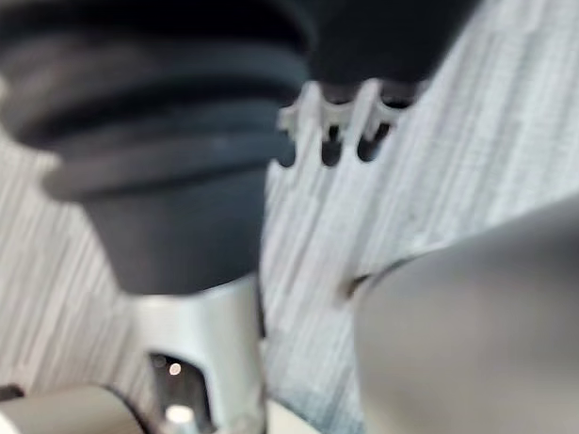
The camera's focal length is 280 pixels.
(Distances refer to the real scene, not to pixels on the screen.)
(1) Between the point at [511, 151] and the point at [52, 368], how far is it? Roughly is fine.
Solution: 143 cm
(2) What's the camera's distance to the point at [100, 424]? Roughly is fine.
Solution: 66 cm
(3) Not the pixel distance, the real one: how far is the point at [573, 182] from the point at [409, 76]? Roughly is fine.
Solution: 58 cm
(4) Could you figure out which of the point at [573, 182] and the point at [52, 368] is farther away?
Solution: the point at [52, 368]
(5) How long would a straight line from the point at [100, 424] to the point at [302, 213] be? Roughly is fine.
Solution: 71 cm
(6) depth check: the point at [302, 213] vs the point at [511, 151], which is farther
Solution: the point at [302, 213]
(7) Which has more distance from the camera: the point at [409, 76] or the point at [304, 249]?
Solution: the point at [304, 249]
